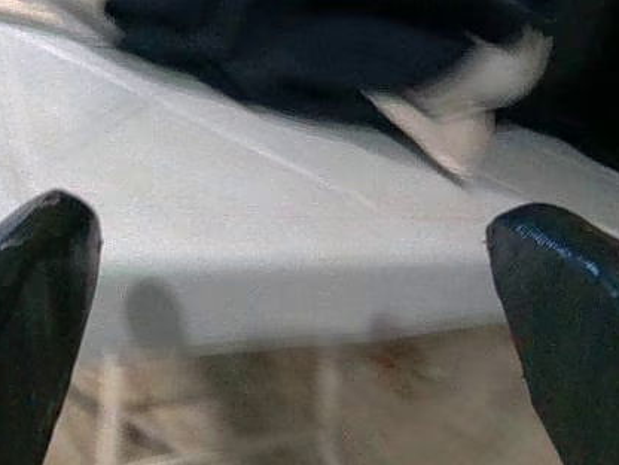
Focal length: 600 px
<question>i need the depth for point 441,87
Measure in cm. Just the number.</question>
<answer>33.4</answer>
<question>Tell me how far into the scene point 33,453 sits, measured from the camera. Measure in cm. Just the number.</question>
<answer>7.6</answer>
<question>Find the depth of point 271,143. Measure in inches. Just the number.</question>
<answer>11.6</answer>
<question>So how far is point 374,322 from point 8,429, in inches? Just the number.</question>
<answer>7.4</answer>
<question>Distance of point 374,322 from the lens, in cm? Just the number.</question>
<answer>24.6</answer>
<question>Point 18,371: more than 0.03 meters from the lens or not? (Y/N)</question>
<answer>Y</answer>
